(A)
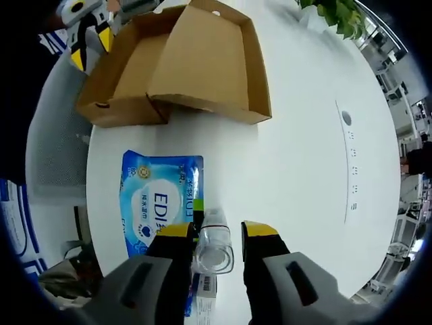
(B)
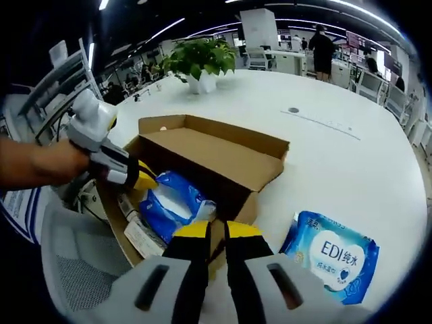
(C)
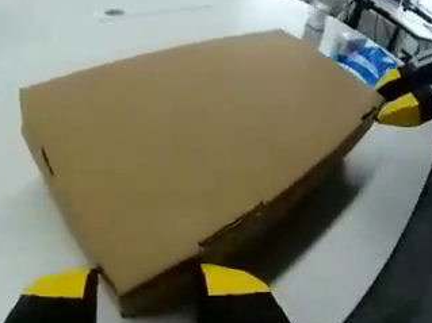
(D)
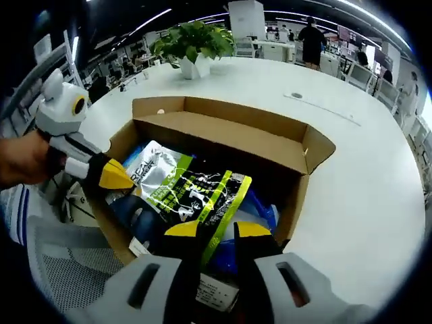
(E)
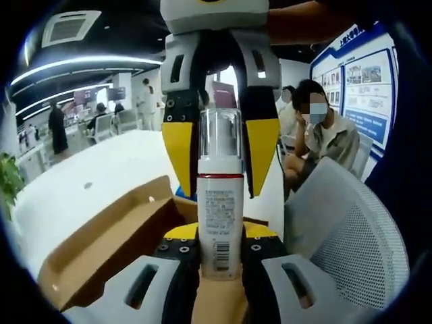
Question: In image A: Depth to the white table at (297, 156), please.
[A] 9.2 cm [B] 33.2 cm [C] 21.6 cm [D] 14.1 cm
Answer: C

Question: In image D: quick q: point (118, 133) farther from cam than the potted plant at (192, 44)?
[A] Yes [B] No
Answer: B

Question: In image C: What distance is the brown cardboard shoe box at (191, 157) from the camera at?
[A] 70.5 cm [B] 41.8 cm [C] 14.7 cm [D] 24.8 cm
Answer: C

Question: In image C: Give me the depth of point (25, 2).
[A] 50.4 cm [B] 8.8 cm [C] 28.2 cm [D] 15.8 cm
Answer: A

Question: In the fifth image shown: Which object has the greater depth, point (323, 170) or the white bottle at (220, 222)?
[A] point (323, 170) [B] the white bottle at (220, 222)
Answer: A

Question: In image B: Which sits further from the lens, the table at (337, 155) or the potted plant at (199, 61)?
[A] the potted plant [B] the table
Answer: A

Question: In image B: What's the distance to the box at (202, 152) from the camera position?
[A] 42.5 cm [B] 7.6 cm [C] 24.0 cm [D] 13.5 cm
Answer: C

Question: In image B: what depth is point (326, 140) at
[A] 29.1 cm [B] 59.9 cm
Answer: A

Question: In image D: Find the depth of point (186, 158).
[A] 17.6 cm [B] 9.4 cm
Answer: A

